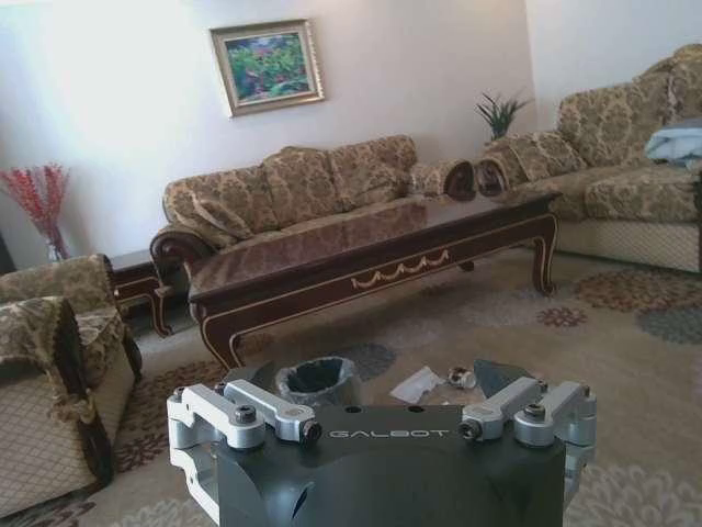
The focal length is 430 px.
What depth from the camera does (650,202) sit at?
198.6cm

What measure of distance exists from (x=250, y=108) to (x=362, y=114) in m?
0.97

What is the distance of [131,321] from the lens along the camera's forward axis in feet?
10.89

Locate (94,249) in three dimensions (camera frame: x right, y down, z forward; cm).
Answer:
(-194.2, -15.3, 323.7)

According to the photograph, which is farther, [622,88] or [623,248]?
[622,88]

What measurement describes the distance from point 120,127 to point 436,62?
9.004 ft

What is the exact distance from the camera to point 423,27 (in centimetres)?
386.4

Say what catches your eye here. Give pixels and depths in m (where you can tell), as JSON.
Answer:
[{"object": "crumpled white paper", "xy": [419, 384], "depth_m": 1.600}, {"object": "small black trash bin", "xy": [317, 382]}]

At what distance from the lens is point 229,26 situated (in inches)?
131.35

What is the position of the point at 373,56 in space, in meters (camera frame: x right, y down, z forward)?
(0.180, -1.862, 3.758)

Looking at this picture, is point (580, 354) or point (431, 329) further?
point (431, 329)

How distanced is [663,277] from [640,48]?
2269 millimetres

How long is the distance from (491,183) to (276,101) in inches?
73.03

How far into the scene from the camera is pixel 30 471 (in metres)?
1.30

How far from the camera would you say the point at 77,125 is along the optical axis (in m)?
3.13

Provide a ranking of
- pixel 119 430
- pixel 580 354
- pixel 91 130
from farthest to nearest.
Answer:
pixel 91 130 > pixel 119 430 > pixel 580 354

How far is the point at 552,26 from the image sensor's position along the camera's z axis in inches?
156.00

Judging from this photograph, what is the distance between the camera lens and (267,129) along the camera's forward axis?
11.726ft
